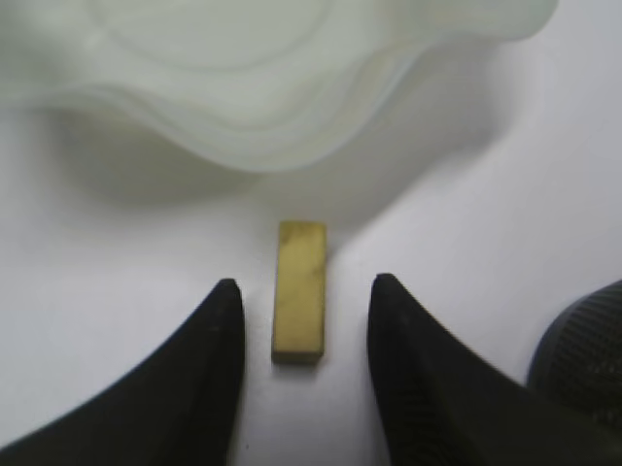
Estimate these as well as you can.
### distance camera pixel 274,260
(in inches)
approximately 4.9 inches

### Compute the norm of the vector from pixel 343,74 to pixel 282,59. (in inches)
approximately 0.9 inches

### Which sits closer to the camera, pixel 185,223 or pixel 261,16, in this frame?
pixel 185,223

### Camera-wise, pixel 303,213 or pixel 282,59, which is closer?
pixel 303,213

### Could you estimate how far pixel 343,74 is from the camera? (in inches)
approximately 6.2 inches

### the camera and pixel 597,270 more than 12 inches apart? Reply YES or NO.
NO

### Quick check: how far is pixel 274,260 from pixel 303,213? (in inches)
approximately 0.6 inches

